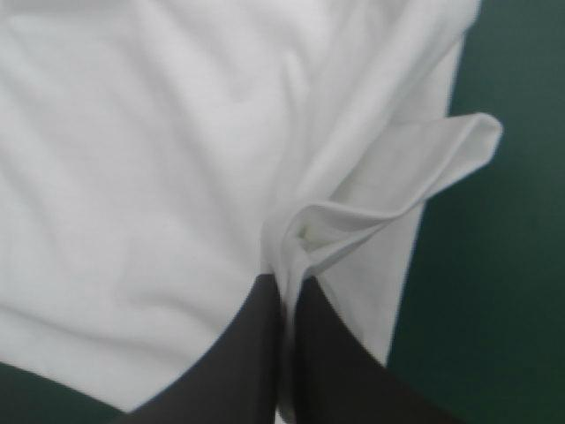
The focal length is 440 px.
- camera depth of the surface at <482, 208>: 17.3 cm
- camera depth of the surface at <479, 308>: 18.4 cm
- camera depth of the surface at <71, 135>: 21.6 cm
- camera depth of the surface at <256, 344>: 8.3 cm
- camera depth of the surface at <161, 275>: 21.5 cm
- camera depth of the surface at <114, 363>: 23.9 cm
